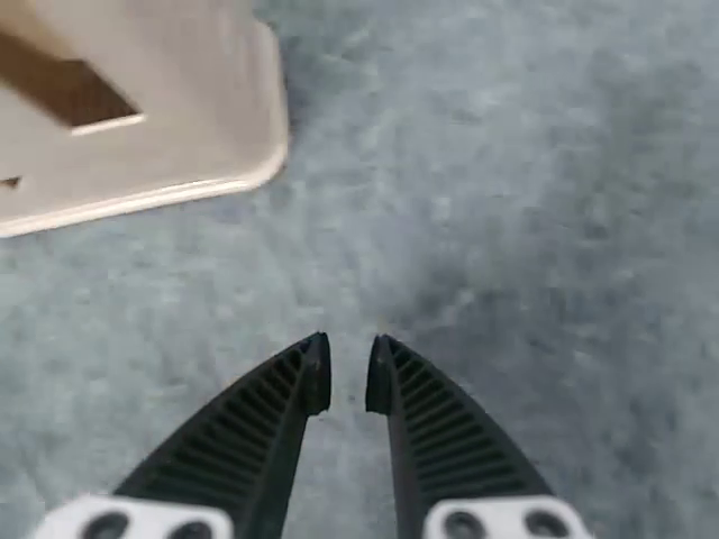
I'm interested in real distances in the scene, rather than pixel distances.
Tell me how far it is between the spot at pixel (431, 219) and the spot at pixel (604, 276). Reply in plain English.
About 6.0 cm.
How far away does the spot at pixel (394, 319) sit from the point where this was shot? Reply in plain English.
Approximately 17.8 cm.
Say how far the spot at pixel (606, 522) is from the spot at pixel (520, 140). Reply in plain English.
roughly 12.6 cm
distance from camera to the spot at pixel (606, 522)? Reply in plain English.
Close to 15.6 cm.
Tell me: the spot at pixel (18, 335) or the spot at pixel (604, 276), which is nearer the camera? Reply in plain English.
The spot at pixel (604, 276).
From where this photo was taken, how far away is the spot at pixel (520, 140)? Reply in plain English.
18.0 cm from the camera.
